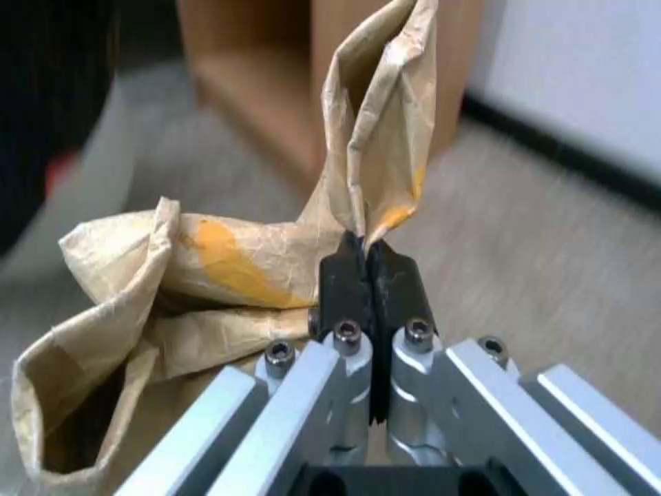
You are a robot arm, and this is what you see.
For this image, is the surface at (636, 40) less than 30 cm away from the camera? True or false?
False.
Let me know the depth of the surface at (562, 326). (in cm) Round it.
Depth: 41 cm.
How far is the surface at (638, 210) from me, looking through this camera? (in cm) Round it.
Around 48 cm.
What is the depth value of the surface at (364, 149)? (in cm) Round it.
Approximately 13 cm.
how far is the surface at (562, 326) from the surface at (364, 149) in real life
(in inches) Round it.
roughly 16 in
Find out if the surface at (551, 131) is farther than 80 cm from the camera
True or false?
False.
